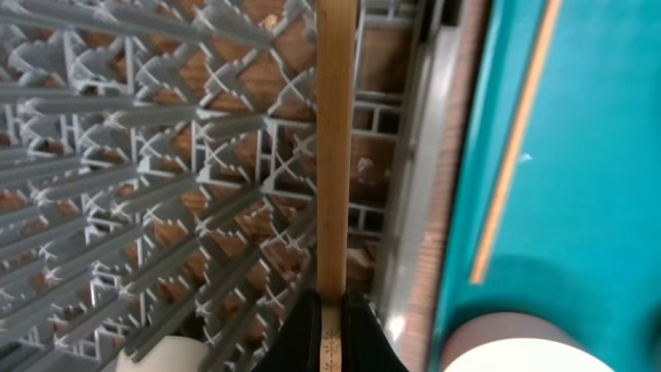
> What's the depth of pixel (x=109, y=273) in this frame?
Around 295 millimetres
> Distance of pixel (x=124, y=94) from the lens?
Around 246 millimetres
> Between pixel (x=446, y=314) and pixel (x=498, y=85), which is further from where the shot was taken?
Pixel (x=446, y=314)
> Say the depth of pixel (x=538, y=103).
Around 215 millimetres
> How far back from the lens is pixel (x=293, y=106)?
Around 237 millimetres
> Find the depth of pixel (x=538, y=228).
Around 236 millimetres
> Between pixel (x=446, y=314) and pixel (x=538, y=103), what's the distance?
Around 166 millimetres
